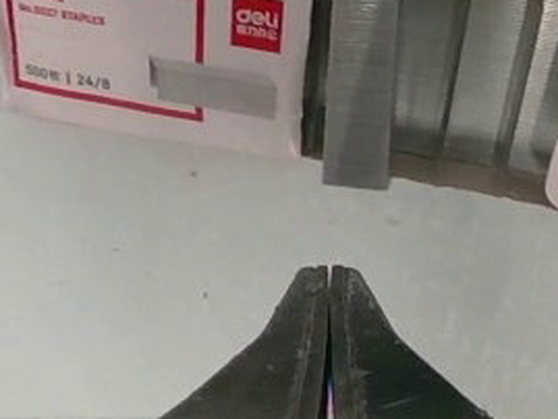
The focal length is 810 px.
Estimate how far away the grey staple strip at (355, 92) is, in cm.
14.5
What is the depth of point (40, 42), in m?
0.161
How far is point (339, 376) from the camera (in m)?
0.092
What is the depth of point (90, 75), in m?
0.161
